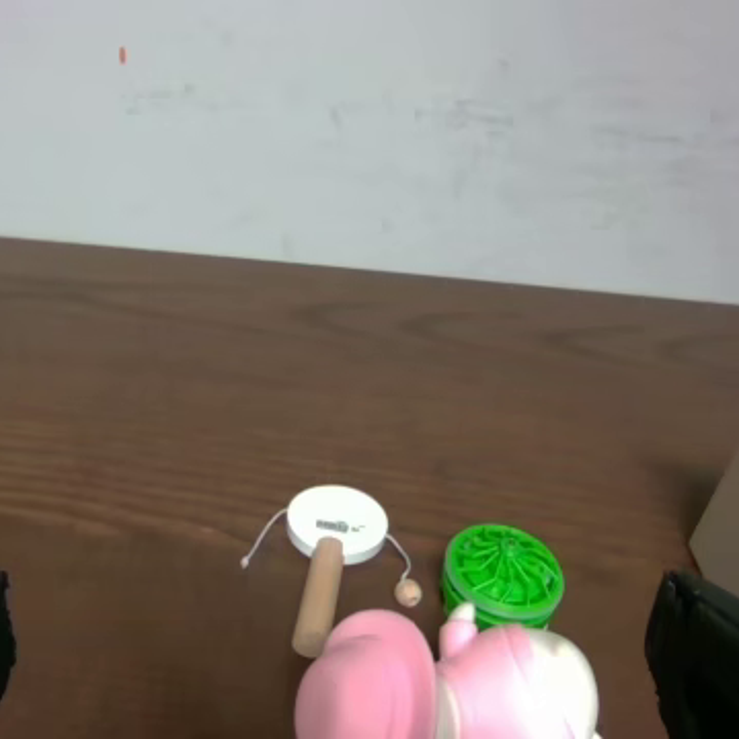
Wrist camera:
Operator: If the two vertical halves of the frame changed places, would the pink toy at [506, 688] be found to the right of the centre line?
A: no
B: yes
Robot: A
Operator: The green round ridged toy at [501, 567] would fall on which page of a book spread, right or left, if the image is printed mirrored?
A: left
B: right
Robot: A
